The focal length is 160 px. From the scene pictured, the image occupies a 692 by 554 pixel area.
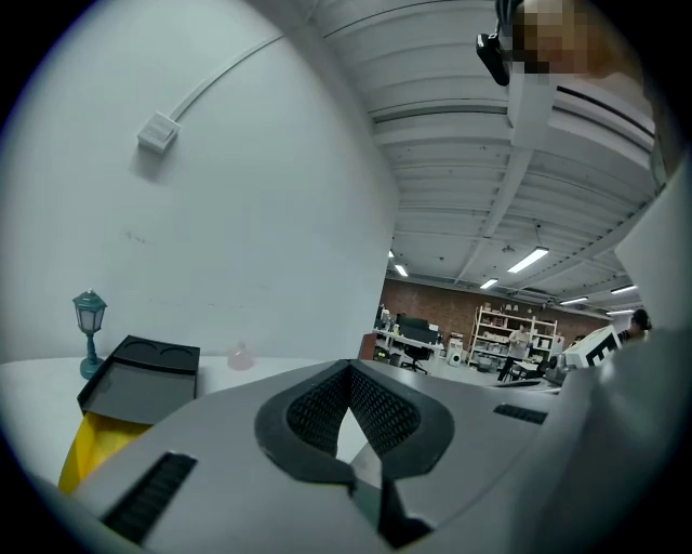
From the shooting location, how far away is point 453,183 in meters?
1.567

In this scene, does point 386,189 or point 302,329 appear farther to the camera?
point 386,189

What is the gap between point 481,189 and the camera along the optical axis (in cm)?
146.5

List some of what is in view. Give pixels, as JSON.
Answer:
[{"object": "box", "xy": [141, 379]}]

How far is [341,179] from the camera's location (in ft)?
2.932

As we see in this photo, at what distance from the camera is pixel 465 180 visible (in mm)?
1441

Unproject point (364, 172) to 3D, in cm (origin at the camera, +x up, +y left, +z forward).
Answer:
(83.3, -14.9, 112.5)

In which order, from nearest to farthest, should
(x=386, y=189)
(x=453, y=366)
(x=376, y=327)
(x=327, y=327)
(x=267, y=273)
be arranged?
(x=267, y=273)
(x=327, y=327)
(x=386, y=189)
(x=376, y=327)
(x=453, y=366)

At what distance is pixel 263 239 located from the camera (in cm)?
56.3

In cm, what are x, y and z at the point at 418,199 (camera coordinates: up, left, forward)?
(114.4, -104.2, 206.7)

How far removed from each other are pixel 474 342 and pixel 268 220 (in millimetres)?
6217

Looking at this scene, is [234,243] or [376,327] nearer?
[234,243]

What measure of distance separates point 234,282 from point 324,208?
1.904ft

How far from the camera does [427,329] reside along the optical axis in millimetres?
3165

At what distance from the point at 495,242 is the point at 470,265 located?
131.7 cm

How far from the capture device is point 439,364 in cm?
402.3

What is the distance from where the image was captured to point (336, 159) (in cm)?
82.8

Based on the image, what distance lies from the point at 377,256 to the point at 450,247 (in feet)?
8.307
